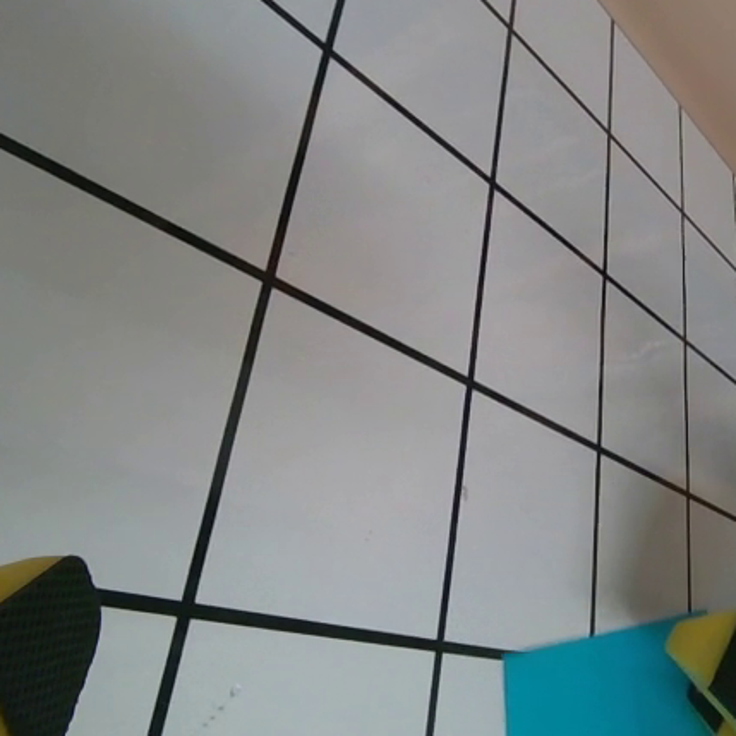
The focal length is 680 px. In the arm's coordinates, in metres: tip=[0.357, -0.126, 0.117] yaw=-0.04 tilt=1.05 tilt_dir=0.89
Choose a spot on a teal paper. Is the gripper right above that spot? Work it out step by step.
Teal paper: at (608, 690)
Spot straight below the gripper: (102, 573)
Error right in the picture ≈ 0.231 m
Error up in the picture ≈ -0.054 m
Picture right, in the arm's axes = (cos(yaw), sin(yaw)) = (cos(-0.04), sin(-0.04)) = (0.999, -0.040)
Picture up, in the arm's axes = (-sin(yaw), cos(yaw)) = (0.040, 0.999)
Move = error right · picture right + error up · picture up = 0.231 · (0.999, -0.040) + (-0.054) · (0.040, 0.999) = (0.229, -0.063) m
Target = tip + move = (0.357, -0.126) + (0.229, -0.063) = (0.586, -0.189) m
Length of the move = √(0.229² + (-0.063)²) = 0.238 m
Lined up (within 0.02 m)? 0.238 ≥ 0.02, so no
